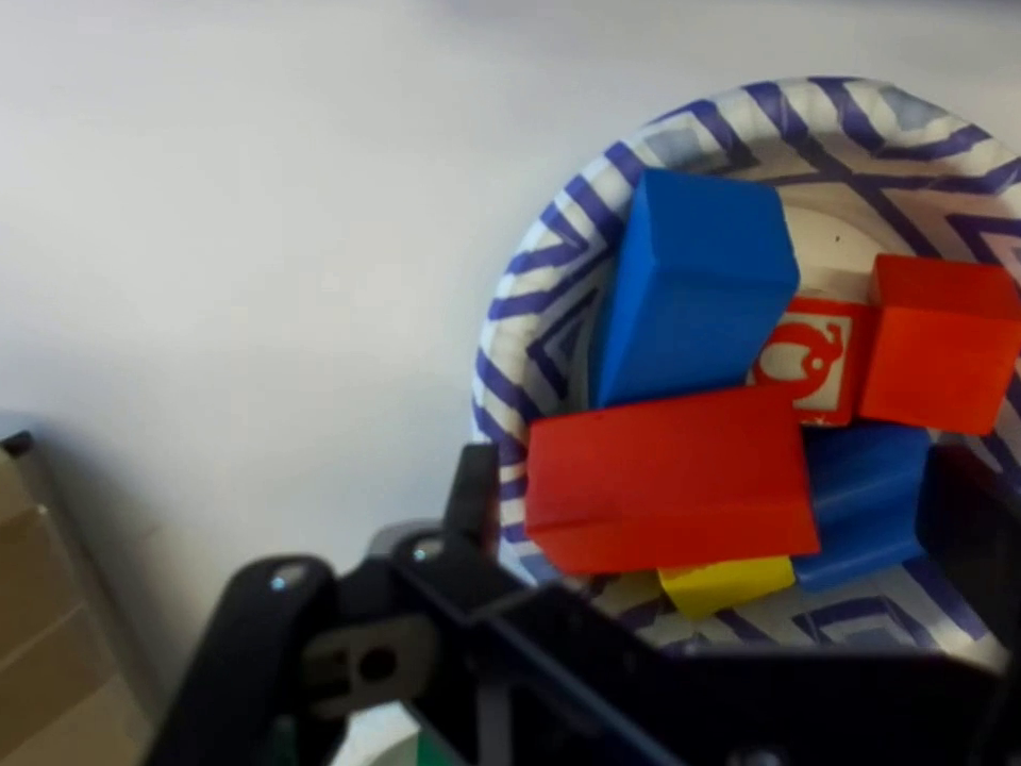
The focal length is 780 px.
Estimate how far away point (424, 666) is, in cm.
11.7
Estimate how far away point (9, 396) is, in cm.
21.5
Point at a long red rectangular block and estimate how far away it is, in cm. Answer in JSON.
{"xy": [665, 480], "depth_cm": 16.7}
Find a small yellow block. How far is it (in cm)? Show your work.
Position in the image: (729, 583)
Endpoints: (667, 595), (793, 581)
Span in the image = √((793 − 667)² + (595 − 581)²) = 127 px
Actual span ≈ 3.1 cm
Depth = focal length × actual span / span in the image = 780 × 3.1 / 127 = 19.0 cm
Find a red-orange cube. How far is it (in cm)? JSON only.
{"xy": [943, 346], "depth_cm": 17.6}
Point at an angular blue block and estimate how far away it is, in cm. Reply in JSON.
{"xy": [704, 282], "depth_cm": 15.8}
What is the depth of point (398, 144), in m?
0.198
